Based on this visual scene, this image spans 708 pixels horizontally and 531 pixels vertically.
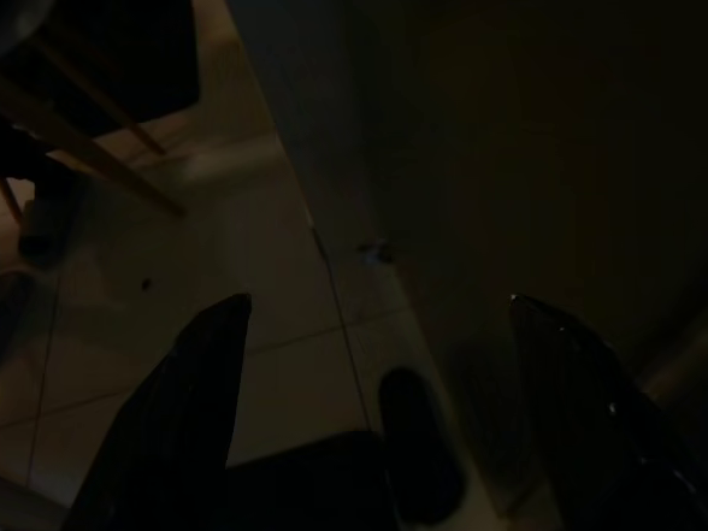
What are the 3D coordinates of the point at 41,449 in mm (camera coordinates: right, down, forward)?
(-533, 314, 832)

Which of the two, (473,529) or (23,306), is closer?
(473,529)

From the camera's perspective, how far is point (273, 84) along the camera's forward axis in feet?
2.051

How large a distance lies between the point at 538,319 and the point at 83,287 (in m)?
1.064

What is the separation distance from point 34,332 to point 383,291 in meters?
0.691

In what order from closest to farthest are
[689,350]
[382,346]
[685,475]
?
1. [685,475]
2. [689,350]
3. [382,346]

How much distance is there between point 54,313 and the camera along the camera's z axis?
0.967m

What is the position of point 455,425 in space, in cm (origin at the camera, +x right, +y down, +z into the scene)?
(14.6, 23.0, 70.2)

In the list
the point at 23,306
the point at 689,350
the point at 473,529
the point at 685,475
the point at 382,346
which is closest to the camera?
the point at 685,475

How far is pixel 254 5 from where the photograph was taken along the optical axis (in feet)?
1.765

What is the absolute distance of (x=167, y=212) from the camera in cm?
100.8

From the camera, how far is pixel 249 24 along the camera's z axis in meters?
0.556

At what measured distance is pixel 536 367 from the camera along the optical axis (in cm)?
9.6

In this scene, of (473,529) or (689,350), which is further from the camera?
(473,529)

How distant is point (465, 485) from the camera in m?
0.663

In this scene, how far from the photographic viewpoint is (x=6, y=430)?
86.2 centimetres

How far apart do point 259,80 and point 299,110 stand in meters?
0.068

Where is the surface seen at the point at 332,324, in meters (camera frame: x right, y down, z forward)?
(-0.037, 0.101, 0.837)

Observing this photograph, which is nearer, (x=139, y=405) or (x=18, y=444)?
(x=139, y=405)

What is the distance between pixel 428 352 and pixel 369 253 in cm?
22.1

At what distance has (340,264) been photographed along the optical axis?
897 millimetres

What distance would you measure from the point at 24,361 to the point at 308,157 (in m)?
0.686

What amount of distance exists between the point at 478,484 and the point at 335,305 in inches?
14.22
